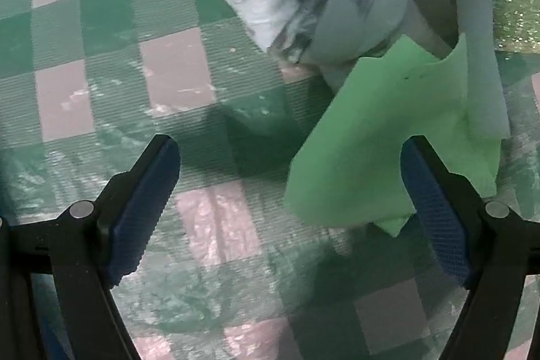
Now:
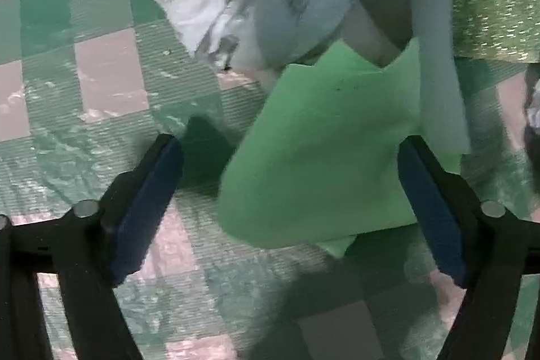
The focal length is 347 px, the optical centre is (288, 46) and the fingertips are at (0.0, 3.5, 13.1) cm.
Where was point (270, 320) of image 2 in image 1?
[326, 300]
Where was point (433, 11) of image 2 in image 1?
[477, 9]
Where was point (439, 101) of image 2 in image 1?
[482, 91]
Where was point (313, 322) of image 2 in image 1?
[367, 301]
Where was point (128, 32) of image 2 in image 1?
[194, 32]
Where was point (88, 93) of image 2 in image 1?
[154, 90]
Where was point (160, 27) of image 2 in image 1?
[225, 27]
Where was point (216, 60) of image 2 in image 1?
[290, 55]
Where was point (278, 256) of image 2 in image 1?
[338, 237]
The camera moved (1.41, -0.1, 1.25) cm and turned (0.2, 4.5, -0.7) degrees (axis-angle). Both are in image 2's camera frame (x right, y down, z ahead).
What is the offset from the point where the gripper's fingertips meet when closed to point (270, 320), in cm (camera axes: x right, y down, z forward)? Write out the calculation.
Same point in image 1: (326, 300)
Lens distortion: too large to triangulate
Estimated depth ≈ 11.2 cm
Right of the camera ≈ -0.7 cm
Down from the camera ≈ 11.5 cm
From the fingertips = (right, down, depth) - fingertips = (-0.7, 11.5, 11.2) - (0.0, 3.5, 13.1) = (-0.7, 8.0, -1.9) cm
Between the fingers? no
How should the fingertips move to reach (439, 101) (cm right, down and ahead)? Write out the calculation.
Same point in image 1: (482, 91)
Lens distortion: too large to triangulate
Estimated depth ≈ 12.7 cm
Right of the camera ≈ 6.0 cm
Down from the camera ≈ 2.2 cm
From the fingertips = (right, down, depth) - fingertips = (6.0, 2.2, 12.7) - (0.0, 3.5, 13.1) = (6.0, -1.3, -0.4) cm
Between the fingers? no
